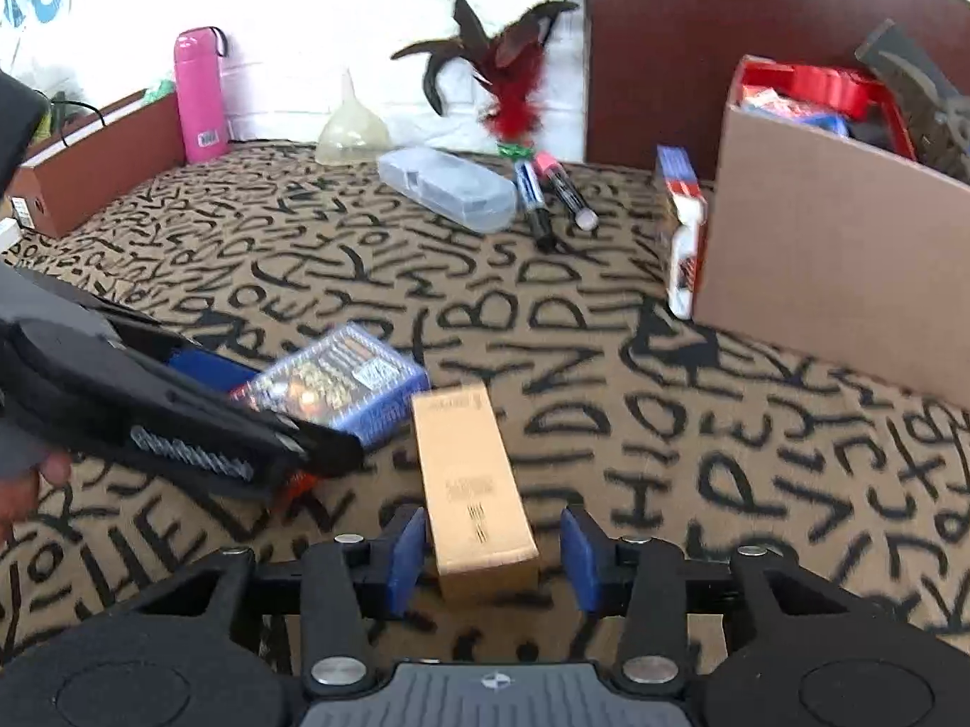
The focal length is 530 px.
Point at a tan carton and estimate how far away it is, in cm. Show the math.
Position in the image: (478, 484)
Edges: (426, 501), (515, 484)
Size in the image = √((515 − 426)² + (501 − 484)²) = 91 px
True size ≈ 2.9 cm
Depth = focal length × true size ÷ size in the image = 530 × 2.9 ÷ 91 = 16.9 cm
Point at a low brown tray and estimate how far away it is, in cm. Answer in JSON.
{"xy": [106, 150], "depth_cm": 49.1}
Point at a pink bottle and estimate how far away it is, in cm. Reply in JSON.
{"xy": [199, 97], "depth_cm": 55.0}
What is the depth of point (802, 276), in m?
0.222
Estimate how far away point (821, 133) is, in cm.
17.3
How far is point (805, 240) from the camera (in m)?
0.209
